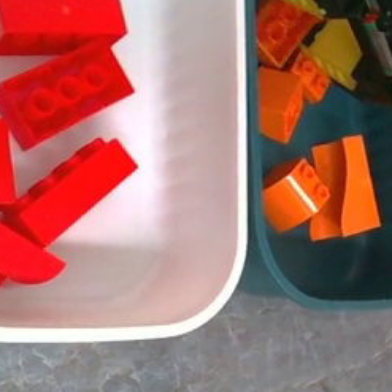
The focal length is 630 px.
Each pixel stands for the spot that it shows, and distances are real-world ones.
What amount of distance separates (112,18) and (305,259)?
0.644 feet

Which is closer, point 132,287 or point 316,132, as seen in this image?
point 132,287

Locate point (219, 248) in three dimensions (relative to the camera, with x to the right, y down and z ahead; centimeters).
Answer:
(1.2, 2.7, 31.7)

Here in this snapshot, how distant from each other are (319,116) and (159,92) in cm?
13.4

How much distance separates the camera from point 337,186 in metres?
0.41

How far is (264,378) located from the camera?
0.39m

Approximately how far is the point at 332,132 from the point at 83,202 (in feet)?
0.71

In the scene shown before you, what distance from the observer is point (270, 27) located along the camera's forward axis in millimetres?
404

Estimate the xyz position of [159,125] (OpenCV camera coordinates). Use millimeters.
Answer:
(-20, -39, 364)

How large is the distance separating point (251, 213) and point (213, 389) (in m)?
0.12

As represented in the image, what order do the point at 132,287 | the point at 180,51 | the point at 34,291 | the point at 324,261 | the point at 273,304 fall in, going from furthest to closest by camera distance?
the point at 324,261, the point at 273,304, the point at 180,51, the point at 132,287, the point at 34,291

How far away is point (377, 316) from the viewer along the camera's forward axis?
0.45 m

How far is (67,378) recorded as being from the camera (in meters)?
0.32

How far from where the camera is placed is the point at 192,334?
36.2cm

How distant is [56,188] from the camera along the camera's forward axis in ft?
0.97

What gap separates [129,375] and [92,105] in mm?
143

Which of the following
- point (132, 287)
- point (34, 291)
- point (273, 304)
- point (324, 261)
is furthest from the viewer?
point (324, 261)

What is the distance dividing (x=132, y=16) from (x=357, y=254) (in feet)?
0.72

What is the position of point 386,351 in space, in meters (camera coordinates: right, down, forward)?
(0.143, 0.117, 0.451)

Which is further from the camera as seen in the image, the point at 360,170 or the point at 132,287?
the point at 360,170

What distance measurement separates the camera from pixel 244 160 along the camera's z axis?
31.8cm

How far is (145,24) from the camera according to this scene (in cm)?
37.4

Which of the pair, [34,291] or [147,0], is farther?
[147,0]
